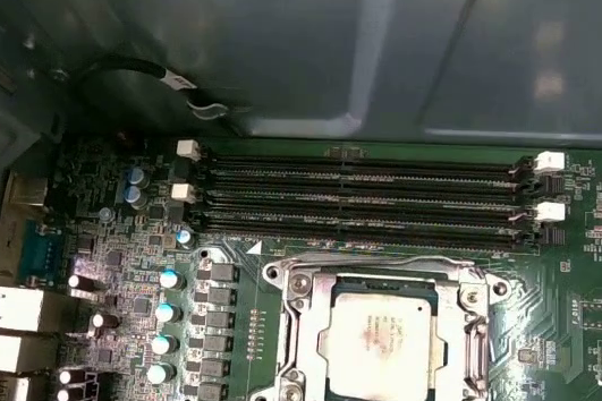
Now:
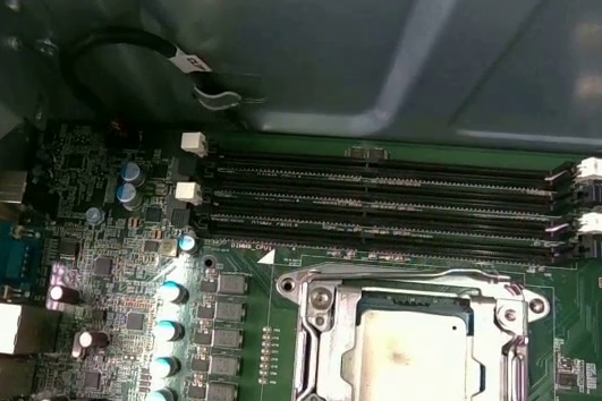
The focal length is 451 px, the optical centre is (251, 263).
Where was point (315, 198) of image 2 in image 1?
[298, 195]
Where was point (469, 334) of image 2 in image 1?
[434, 315]
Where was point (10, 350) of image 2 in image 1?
[35, 328]
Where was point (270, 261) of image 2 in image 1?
[257, 251]
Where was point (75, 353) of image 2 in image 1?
[90, 333]
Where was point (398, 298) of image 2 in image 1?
[371, 283]
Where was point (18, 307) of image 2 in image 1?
[41, 292]
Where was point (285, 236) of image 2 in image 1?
[270, 229]
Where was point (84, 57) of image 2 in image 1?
[90, 81]
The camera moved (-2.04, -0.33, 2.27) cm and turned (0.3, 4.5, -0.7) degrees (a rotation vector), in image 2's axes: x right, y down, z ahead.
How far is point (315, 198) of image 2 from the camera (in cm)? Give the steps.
In image 1: (298, 195)
Lens distortion: small
Corrected for the turn = (298, 195) rotated by (-0.3, -4.5, 0.7) degrees = (263, 198)
Parallax in x = 263 - 315 = -52 px
Pixels from centre = 263 - 251 = 12 px
Depth = (focal length × move right - pixels from centre × move ahead) / parallax = (451 × (-2.04) - 12 × 2.27) / (-52) = (-920.04 - 27.24) / (-52) = -947.28 / (-52) = 18.2 cm
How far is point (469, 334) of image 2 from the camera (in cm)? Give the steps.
In image 1: (434, 315)
Lens distortion: small
Corrected for the turn = (434, 315) rotated by (-0.3, -4.5, 0.7) degrees = (393, 318)
Parallax in x = 393 - 469 = -76 px
Pixels from centre = 393 - 251 = 142 px
Depth = (focal length × move right - pixels from centre × move ahead) / parallax = (451 × (-2.04) - 142 × 2.27) / (-76) = (-920.04 - 322.34) / (-76) = -1242.38 / (-76) = 16.3 cm
